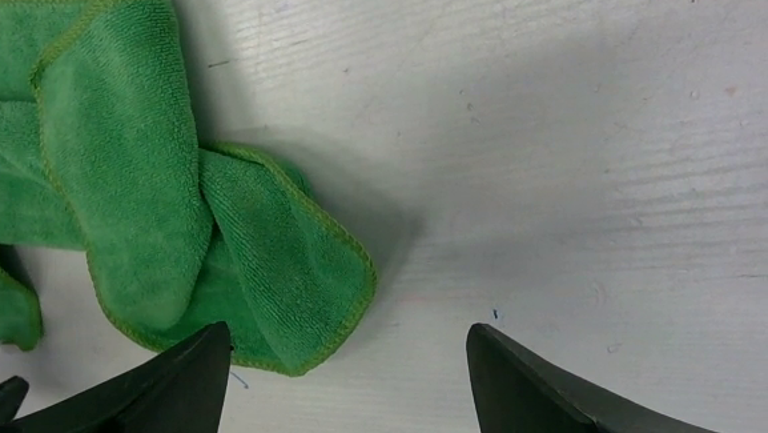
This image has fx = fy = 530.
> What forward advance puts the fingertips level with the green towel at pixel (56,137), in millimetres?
88 mm
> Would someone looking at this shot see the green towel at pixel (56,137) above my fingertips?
yes
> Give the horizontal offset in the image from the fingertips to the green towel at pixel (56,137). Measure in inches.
left 4.5 in
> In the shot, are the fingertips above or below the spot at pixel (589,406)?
above
